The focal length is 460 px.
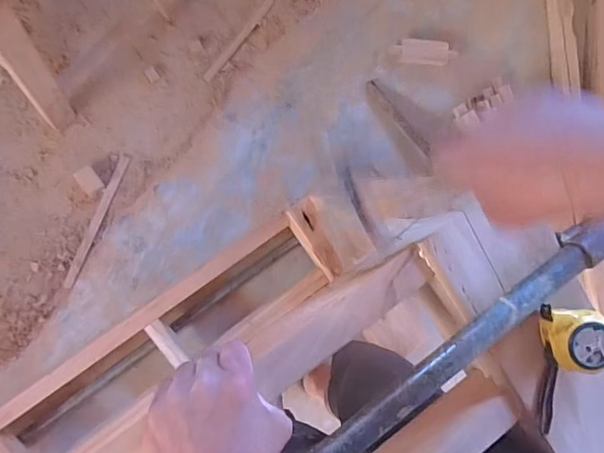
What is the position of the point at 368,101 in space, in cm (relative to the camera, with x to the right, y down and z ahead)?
(17.3, -32.4, 118.9)

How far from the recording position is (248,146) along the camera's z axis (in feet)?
3.776

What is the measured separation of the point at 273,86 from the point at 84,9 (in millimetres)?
501

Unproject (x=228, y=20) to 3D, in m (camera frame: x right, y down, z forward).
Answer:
(-0.194, -0.543, 1.214)

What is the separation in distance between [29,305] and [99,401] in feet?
0.946

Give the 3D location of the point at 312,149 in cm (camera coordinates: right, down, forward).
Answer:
(2.5, -19.2, 114.8)

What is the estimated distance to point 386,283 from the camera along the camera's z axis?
0.397 m

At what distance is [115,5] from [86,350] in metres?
0.836

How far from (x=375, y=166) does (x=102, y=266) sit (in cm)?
73.5

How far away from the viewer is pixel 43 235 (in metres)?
1.141

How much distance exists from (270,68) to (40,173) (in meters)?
0.632

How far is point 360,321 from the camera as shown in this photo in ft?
1.294

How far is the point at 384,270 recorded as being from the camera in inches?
15.64

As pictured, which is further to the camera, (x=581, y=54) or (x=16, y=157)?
(x=581, y=54)

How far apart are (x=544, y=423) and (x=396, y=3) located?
1061 mm

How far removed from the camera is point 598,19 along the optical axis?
1.262 meters

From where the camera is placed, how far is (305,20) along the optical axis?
3.989 feet

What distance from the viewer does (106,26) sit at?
114.7 cm

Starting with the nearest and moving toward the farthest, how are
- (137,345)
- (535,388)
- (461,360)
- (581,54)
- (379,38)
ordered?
1. (461,360)
2. (535,388)
3. (137,345)
4. (379,38)
5. (581,54)

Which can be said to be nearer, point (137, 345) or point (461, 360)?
point (461, 360)

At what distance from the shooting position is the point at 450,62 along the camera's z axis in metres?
1.200

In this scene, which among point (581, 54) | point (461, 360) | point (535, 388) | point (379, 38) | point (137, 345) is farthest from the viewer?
point (581, 54)
